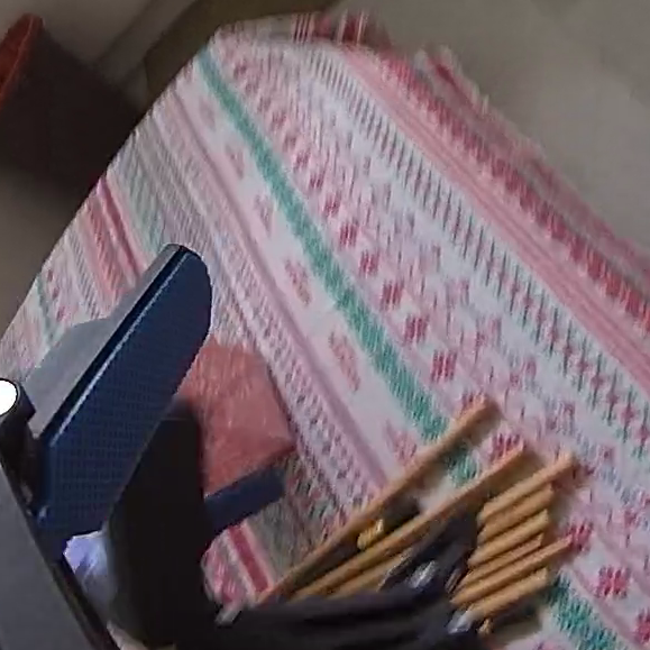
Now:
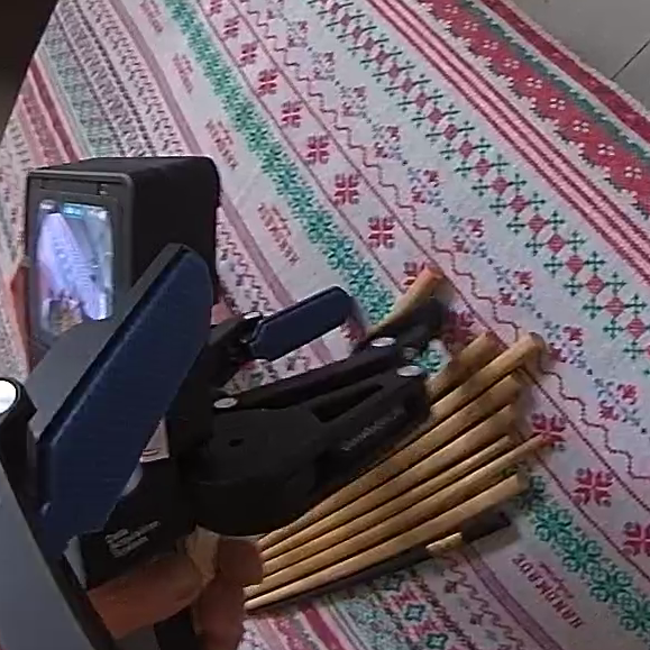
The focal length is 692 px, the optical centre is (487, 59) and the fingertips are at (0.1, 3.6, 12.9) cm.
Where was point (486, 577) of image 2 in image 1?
out of view
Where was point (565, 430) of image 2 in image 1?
[592, 534]
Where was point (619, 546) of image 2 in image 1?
[630, 633]
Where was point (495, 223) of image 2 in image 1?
[547, 364]
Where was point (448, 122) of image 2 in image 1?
[512, 281]
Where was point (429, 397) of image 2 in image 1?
[470, 505]
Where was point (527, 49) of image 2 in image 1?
[583, 225]
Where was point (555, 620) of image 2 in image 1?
out of view
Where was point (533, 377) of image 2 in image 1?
[568, 490]
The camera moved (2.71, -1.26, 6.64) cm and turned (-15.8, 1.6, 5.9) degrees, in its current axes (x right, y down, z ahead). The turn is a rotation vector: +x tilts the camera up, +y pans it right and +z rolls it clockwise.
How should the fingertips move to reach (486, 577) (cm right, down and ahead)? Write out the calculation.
In image 1: out of view, so can't triangulate
Estimated depth: about 23.4 cm
Right of the camera: about 0.0 cm
Down from the camera: about 22.1 cm
From the fingertips = (right, down, depth) - fingertips = (0.0, 22.1, 23.4) - (0.1, 3.6, 12.9) = (-0.1, 18.5, 10.5) cm
Would closing now pinch that exact spot? no
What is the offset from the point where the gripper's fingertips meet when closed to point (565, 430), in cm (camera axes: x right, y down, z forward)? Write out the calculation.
In image 1: (592, 534)
Lens distortion: too large to triangulate
Estimated depth: about 24.0 cm
Right of the camera: about 3.0 cm
Down from the camera: about 14.4 cm
From the fingertips = (right, down, depth) - fingertips = (3.0, 14.4, 24.0) - (0.1, 3.6, 12.9) = (2.9, 10.8, 11.1) cm
Would closing now pinch that exact spot? no
